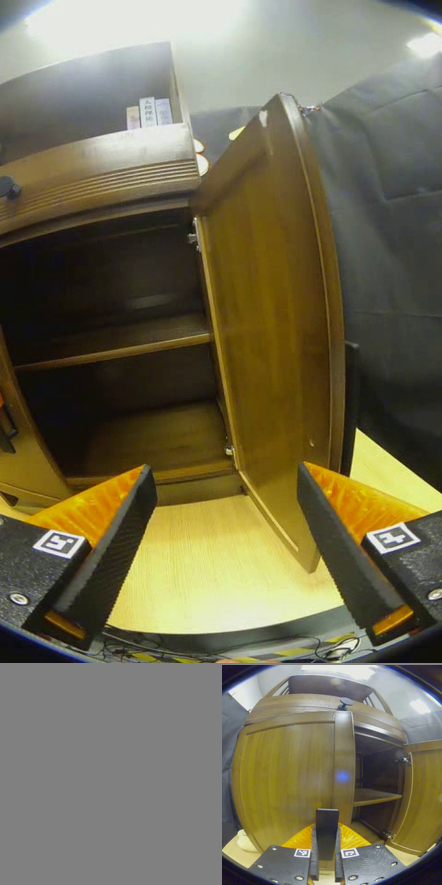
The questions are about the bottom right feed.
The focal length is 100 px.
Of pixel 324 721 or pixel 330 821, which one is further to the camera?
pixel 324 721

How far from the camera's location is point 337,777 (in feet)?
0.51

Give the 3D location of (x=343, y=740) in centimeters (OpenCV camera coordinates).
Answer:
(2.0, -6.6, 15.6)

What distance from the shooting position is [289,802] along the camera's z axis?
156mm

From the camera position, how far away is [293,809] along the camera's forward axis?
0.16 m

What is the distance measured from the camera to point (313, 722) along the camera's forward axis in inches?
6.14

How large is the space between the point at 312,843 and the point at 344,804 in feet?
0.31

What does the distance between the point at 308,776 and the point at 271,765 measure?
0.242ft

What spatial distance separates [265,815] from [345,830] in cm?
16.2

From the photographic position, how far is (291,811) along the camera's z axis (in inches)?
6.14

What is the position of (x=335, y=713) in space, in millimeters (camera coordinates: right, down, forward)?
(10, -134, 154)

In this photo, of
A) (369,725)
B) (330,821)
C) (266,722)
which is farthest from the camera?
(369,725)

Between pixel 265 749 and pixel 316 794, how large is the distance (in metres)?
0.14

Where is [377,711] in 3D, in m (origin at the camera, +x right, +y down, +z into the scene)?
(0.151, -0.228, 0.222)

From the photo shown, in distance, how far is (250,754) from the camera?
0.14 meters

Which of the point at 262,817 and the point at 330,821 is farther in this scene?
the point at 262,817

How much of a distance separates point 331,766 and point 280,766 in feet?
0.30

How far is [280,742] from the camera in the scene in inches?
6.02

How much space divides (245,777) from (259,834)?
0.16m

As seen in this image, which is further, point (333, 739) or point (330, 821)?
point (333, 739)

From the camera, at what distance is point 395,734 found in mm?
230

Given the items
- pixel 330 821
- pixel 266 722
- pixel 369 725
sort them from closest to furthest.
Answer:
pixel 330 821
pixel 266 722
pixel 369 725

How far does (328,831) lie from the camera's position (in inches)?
3.97
